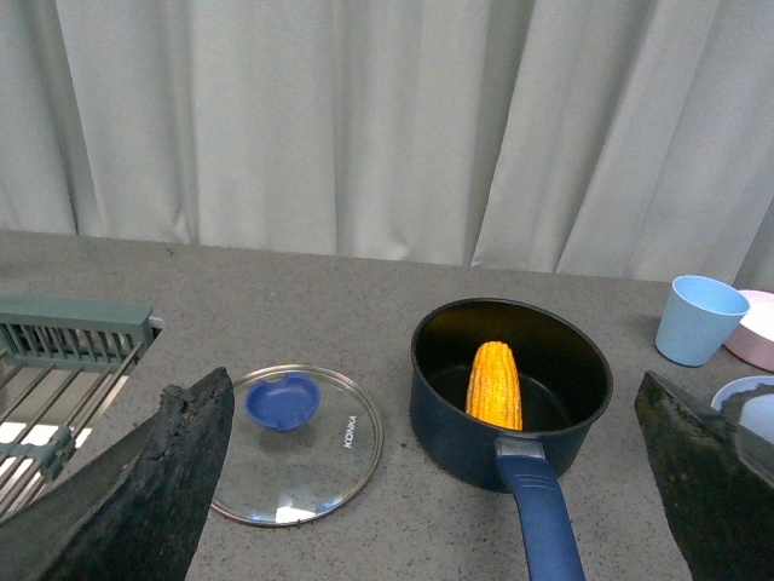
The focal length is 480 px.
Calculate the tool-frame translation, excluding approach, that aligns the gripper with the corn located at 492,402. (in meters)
Right: 0.078 meters, down: 0.207 meters.
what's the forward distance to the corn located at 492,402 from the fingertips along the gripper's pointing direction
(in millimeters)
223 millimeters.
